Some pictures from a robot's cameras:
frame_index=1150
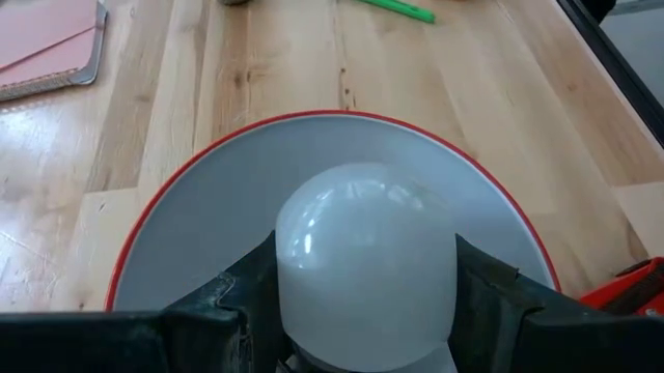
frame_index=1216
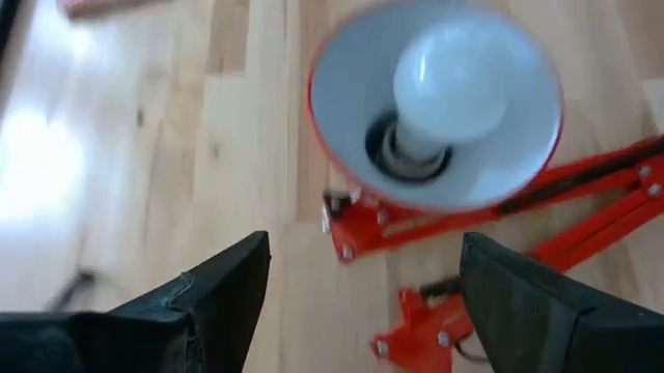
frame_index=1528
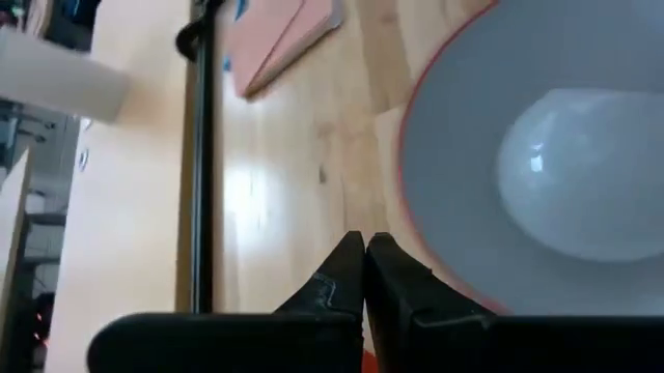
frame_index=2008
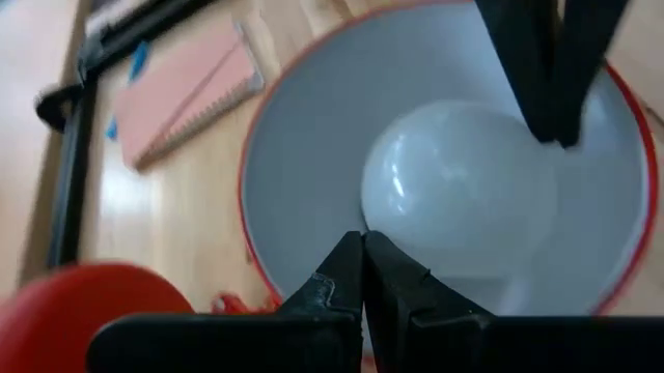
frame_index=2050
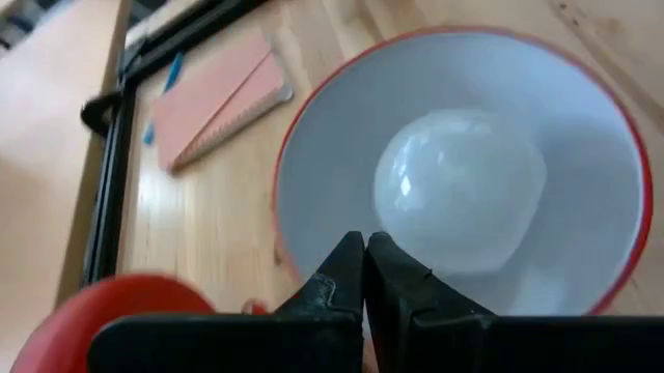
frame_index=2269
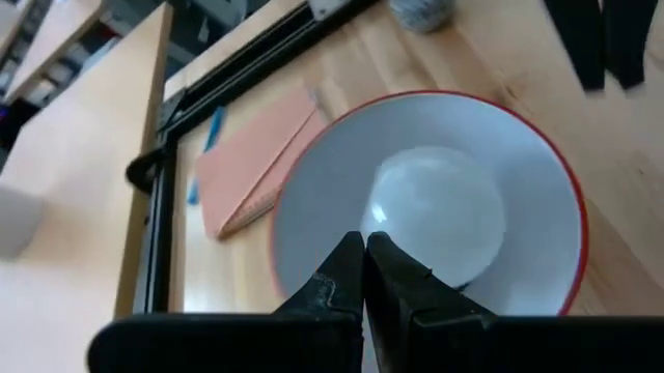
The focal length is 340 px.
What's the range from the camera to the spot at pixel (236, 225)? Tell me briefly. Around 36.8 cm.
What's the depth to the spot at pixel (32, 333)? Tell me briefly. Around 55.0 cm.
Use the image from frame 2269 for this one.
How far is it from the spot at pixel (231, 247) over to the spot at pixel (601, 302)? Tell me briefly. About 31.9 cm apart.
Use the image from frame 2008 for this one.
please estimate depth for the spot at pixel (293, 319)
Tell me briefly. About 3.5 cm.
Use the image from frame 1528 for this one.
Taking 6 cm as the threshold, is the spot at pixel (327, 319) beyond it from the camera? no
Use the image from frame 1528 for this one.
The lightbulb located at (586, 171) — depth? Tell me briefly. About 20.8 cm from the camera.
